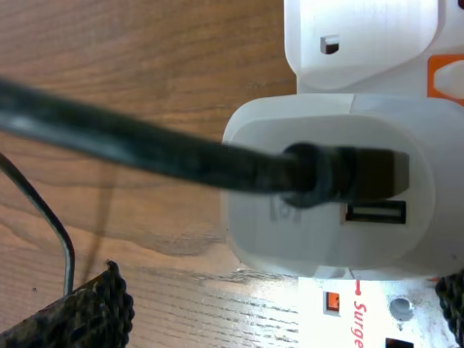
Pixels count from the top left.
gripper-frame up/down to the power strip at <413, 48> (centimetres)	up 6.6
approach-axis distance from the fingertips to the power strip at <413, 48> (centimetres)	3.0
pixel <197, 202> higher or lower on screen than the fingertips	higher
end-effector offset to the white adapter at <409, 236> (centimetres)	right 3.0 / up 2.9 / back 1.4
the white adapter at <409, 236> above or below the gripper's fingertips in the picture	above
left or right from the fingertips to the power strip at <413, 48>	right
